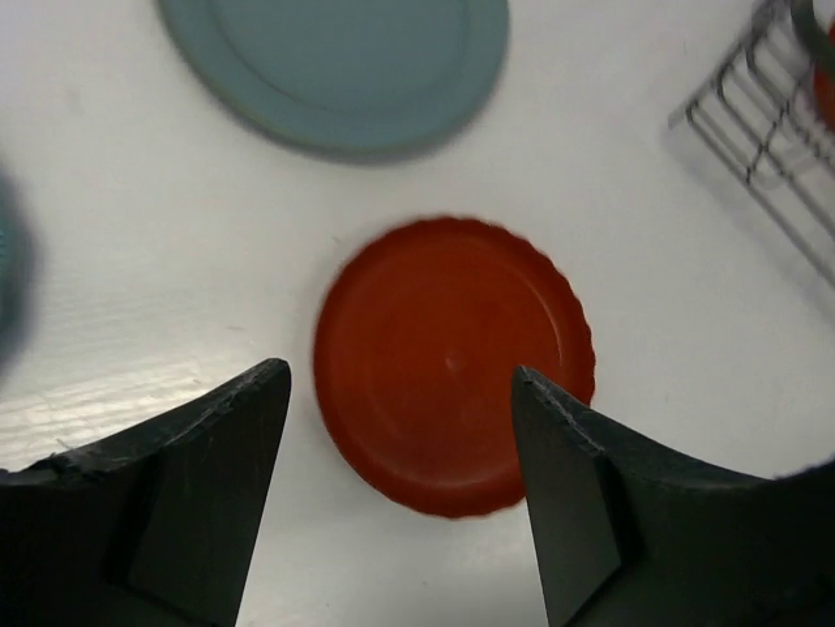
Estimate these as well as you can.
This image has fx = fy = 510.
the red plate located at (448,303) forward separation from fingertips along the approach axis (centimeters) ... 12
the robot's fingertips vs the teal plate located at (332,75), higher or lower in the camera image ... lower
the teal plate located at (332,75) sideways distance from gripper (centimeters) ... 5 to the left
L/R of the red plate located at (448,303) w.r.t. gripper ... right
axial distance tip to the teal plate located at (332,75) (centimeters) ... 23
